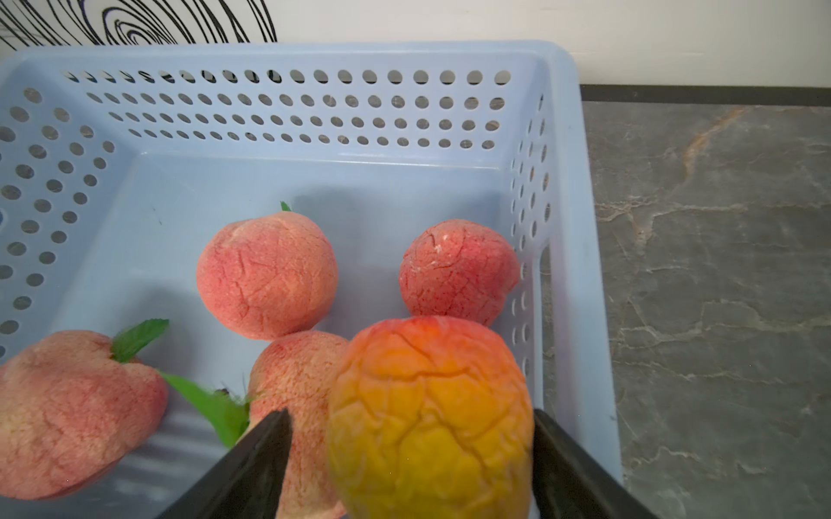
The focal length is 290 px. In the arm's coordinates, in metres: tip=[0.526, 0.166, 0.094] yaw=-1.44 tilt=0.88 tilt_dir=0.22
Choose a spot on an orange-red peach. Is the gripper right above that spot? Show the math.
Orange-red peach: at (432, 418)
Spot straight below the gripper: (408, 423)
Offset right in the image ≈ 0.009 m
Offset up in the image ≈ 0.004 m
Image right, in the arm's axes = (cos(yaw), sin(yaw)) = (cos(-1.44), sin(-1.44)) = (0.130, -0.991)
Image up, in the arm's axes = (-sin(yaw), cos(yaw)) = (0.991, 0.130)
Move = offset right × image right + offset up × image up = 0.009 × (0.130, -0.991) + 0.004 × (0.991, 0.130) = (0.005, -0.008) m
New position = tip + move = (0.526, 0.166) + (0.005, -0.008) = (0.531, 0.158) m
Length of the move = √(0.005² + (-0.008)²) = 0.009 m
Lined up (within 0.02 m)? 0.009 < 0.02, so yes
